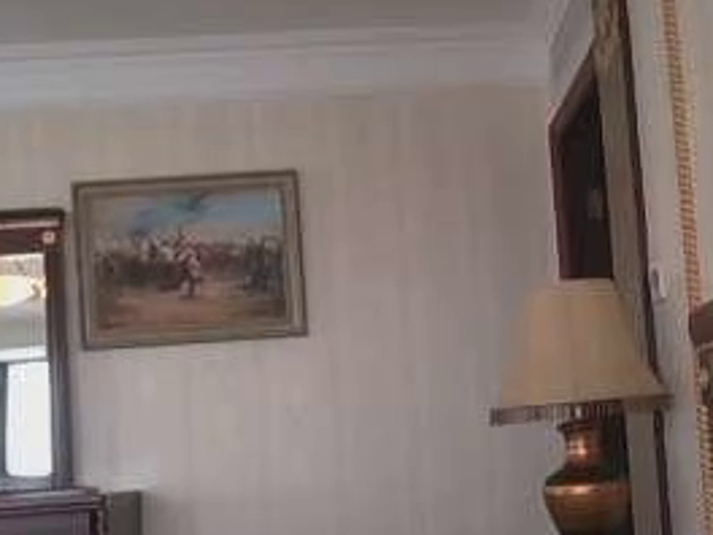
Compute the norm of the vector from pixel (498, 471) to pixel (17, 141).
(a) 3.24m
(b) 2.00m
(b) 2.00m
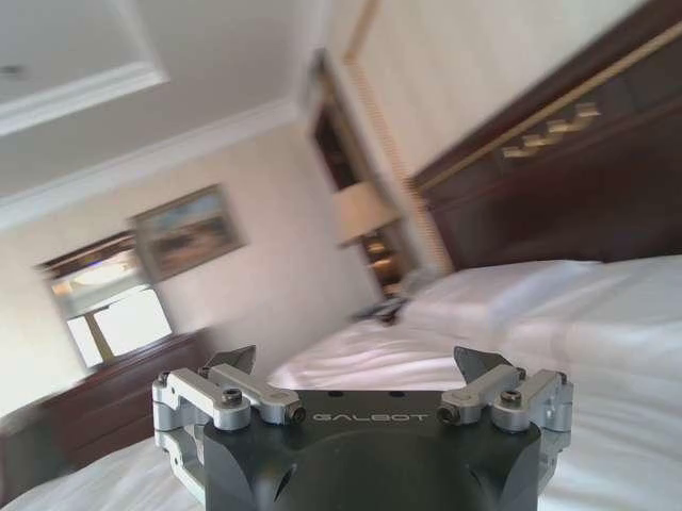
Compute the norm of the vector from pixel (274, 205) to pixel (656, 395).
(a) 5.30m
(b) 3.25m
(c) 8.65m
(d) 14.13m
(b) 3.25m
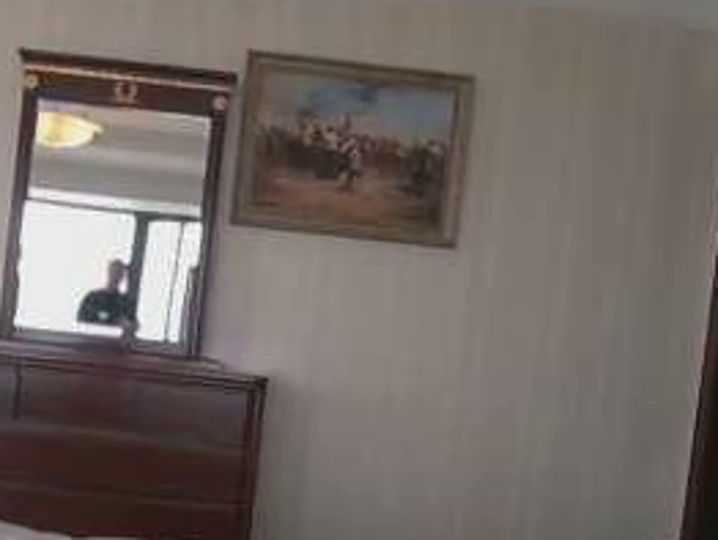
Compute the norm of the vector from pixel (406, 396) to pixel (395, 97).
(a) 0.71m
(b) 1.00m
(b) 1.00m
